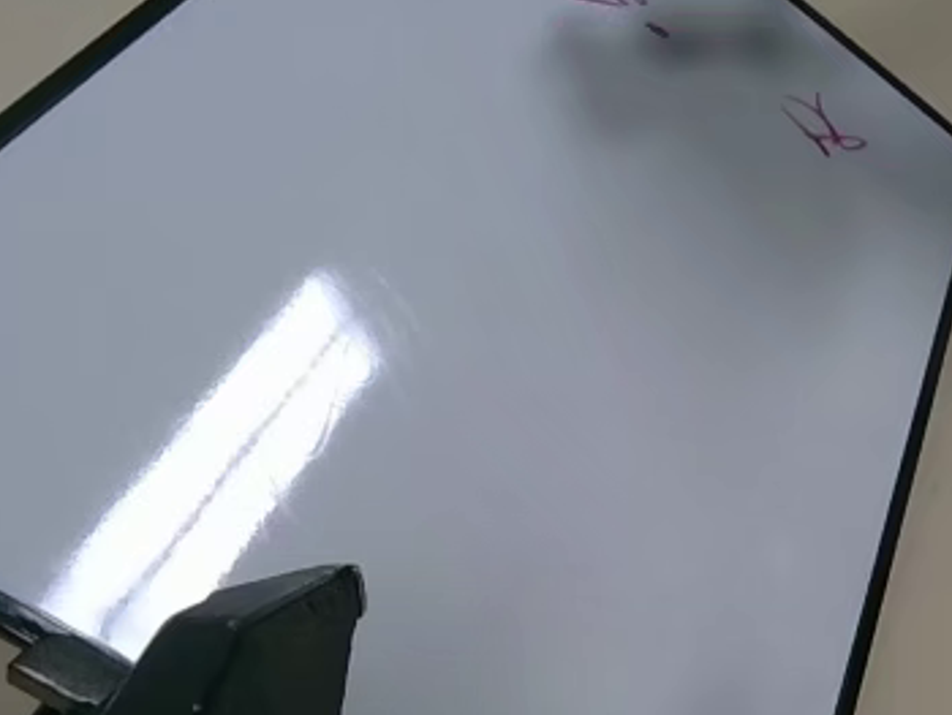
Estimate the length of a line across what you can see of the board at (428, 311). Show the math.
True size ≈ 19.0 cm
Edges: (33, 93), (885, 564)
Size in pixels = √((885 - 33)² + (564 - 93)²) = 974 px
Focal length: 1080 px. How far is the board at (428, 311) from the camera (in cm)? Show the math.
Depth = focal length · true size / size in pixels = 1080 · 19.0 / 974 = 21.1 cm
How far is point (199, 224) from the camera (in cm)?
18.8
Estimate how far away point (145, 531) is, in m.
0.163
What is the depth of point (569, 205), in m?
0.238
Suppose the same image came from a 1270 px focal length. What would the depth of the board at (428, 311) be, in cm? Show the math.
Depth = focal length · true size / size in pixels = 1270 · 19.0 / 974 = 24.8 cm
